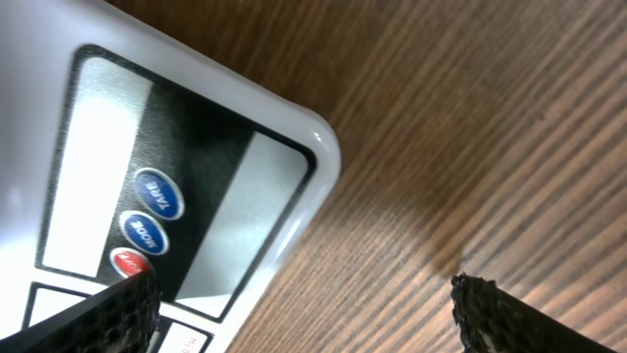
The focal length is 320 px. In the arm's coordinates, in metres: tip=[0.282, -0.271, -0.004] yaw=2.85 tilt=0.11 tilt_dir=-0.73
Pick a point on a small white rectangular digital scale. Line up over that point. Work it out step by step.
Small white rectangular digital scale: pixel (170, 168)
Spot straight below the gripper: (314, 264)
Offset right in the image ≈ -0.033 m
Offset up in the image ≈ 0.040 m
Image right, in the arm's axes = (cos(yaw), sin(yaw)) = (cos(2.85), sin(2.85)) = (-0.958, 0.287)
Image up, in the arm's axes = (-sin(yaw), cos(yaw)) = (-0.287, -0.958)
Move = offset right × image right + offset up × image up = -0.033 × (-0.958, 0.287) + 0.040 × (-0.287, -0.958) = (0.020, -0.048) m
Target = tip + move = (0.282, -0.271) + (0.020, -0.048) = (0.302, -0.319) m
Length of the move = √(0.020² + (-0.048)²) = 0.052 m
Lined up already (within 0.02 m)? 0.052 ≥ 0.02, so no
